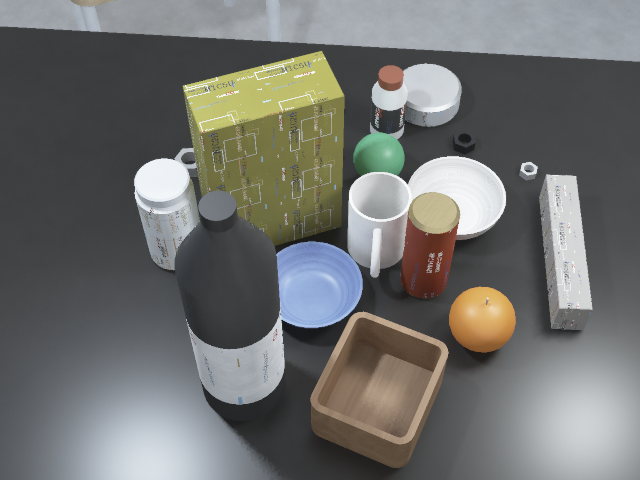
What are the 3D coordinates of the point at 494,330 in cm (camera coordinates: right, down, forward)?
(18.0, 9.3, 97.9)

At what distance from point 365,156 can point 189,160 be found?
0.225 meters

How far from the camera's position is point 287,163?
99.3cm

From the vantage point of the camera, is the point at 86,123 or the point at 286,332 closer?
the point at 286,332

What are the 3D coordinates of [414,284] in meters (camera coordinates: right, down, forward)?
(0.104, 0.049, 1.043)

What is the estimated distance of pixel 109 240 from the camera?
3.648 feet

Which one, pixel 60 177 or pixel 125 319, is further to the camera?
pixel 60 177

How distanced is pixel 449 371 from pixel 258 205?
10.72 inches

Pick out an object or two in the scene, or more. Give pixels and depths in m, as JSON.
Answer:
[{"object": "mug", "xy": [377, 233], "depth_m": 1.017}, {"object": "can", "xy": [431, 95], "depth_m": 1.195}]

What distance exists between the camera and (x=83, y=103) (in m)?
1.237

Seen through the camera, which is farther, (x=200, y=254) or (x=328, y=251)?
(x=328, y=251)

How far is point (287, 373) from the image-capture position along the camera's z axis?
39.84 inches

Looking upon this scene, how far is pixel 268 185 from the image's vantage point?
39.83 inches

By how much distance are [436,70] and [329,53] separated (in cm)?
15.7

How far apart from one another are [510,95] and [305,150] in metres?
0.381

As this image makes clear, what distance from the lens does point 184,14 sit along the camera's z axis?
2.465 metres

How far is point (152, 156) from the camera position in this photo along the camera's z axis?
1.185 metres

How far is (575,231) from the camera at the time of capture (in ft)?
3.483
